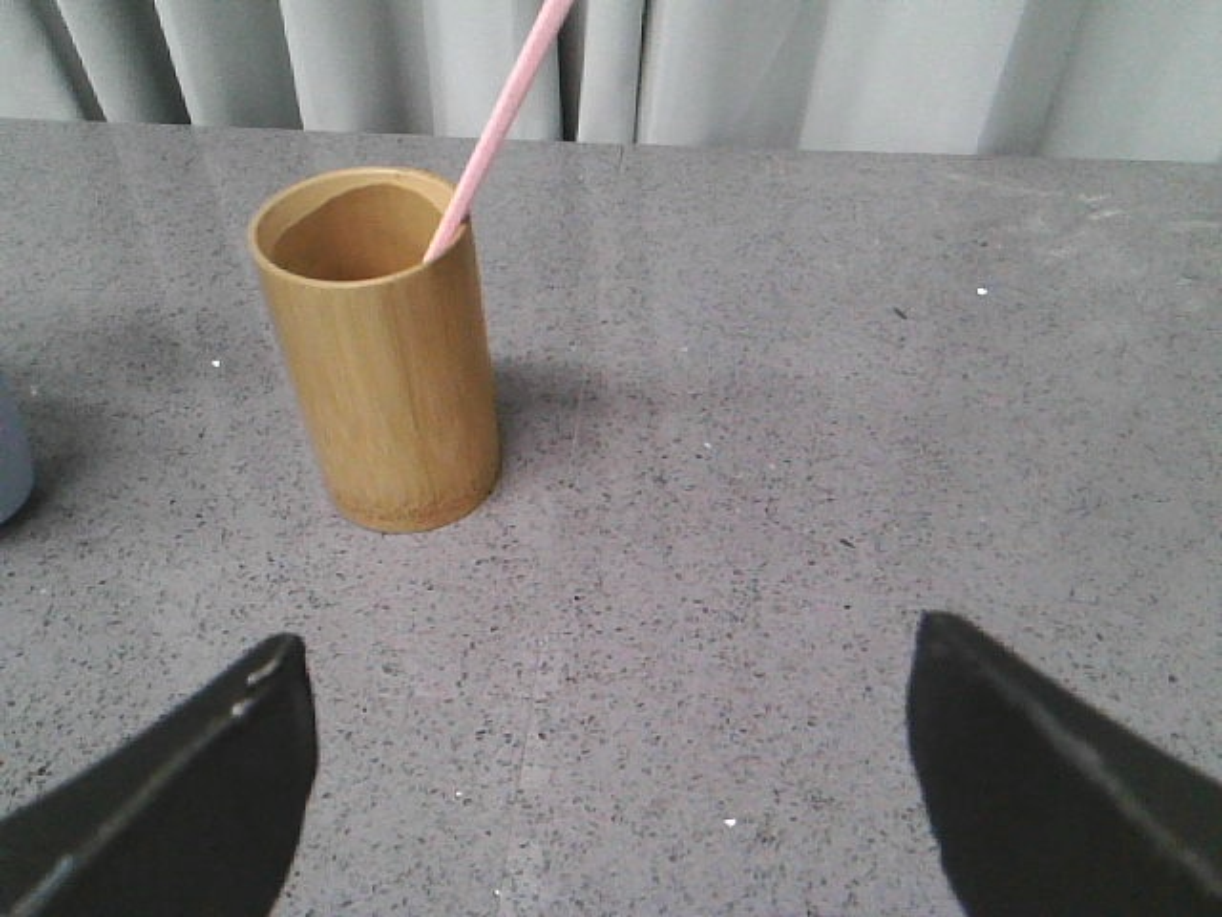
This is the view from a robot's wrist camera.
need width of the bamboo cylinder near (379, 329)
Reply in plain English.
7.3 centimetres, roughly.
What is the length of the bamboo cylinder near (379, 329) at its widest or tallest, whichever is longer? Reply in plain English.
Roughly 14.5 centimetres at its longest.
